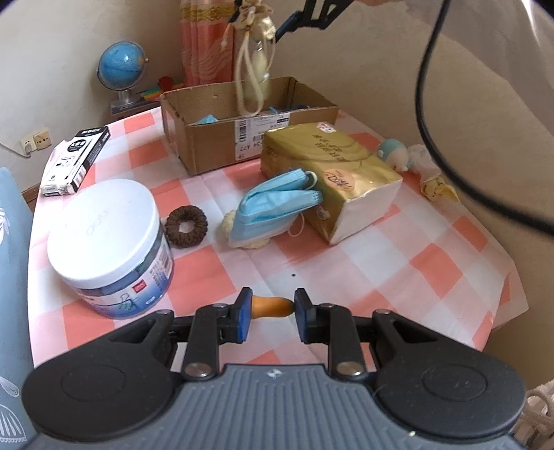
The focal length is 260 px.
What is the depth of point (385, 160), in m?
0.334
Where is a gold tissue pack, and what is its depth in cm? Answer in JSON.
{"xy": [358, 186], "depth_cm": 22.1}
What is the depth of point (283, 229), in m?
0.238
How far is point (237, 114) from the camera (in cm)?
39.9
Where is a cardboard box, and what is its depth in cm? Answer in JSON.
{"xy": [229, 141], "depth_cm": 28.6}
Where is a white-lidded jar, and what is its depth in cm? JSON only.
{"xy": [108, 247], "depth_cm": 14.8}
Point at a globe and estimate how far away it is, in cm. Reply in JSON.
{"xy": [124, 60], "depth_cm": 69.1}
